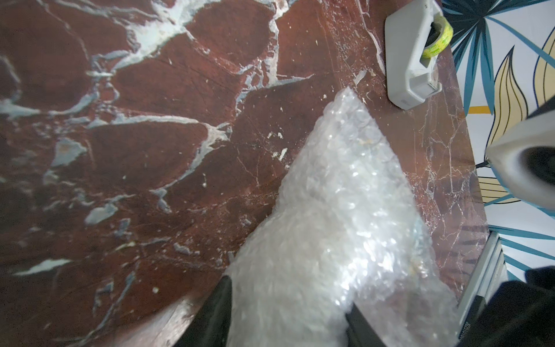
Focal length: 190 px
the dispenser at (x=411, y=60) gripper-relative location	Right: 16.5 centimeters, up: 9.6 centimeters, forward: 20.7 centimeters.
